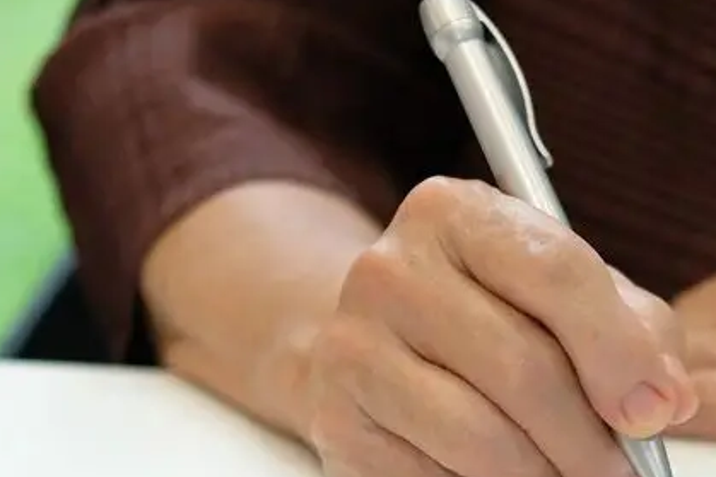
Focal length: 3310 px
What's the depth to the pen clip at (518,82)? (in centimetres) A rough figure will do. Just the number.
77
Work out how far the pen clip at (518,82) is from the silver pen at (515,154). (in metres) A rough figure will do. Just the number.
0.03
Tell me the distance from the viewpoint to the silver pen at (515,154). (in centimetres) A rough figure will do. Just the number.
75
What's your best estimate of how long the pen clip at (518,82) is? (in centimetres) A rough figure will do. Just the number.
4
